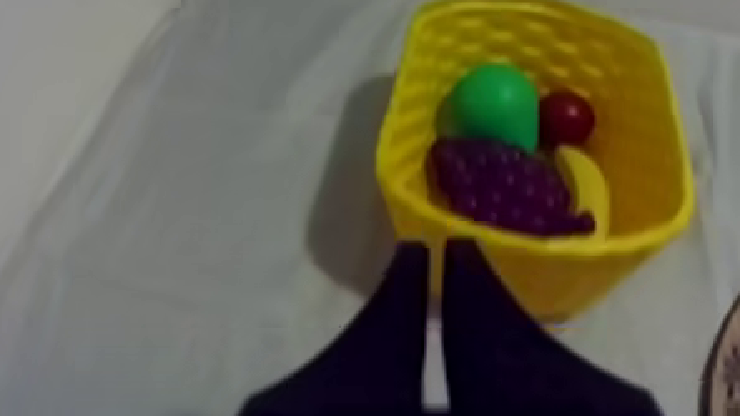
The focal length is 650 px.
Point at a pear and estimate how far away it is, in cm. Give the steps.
Position in the image: (491, 107)
Opposite edges: (451, 93), (537, 112)
Size in pixels = √((537 - 451)² + (112 - 93)²) = 88 px
Real size ≈ 6.7 cm
Depth = focal length · real size / size in pixels = 650 · 6.7 / 88 = 49.5 cm
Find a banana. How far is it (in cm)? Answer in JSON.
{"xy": [586, 182], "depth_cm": 47.0}
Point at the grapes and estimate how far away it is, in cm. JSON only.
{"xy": [503, 187], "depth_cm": 40.9}
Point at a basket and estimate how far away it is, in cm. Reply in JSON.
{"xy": [621, 263], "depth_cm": 36.0}
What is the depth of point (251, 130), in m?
0.545
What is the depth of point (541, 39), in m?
0.507
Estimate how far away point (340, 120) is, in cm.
55.5
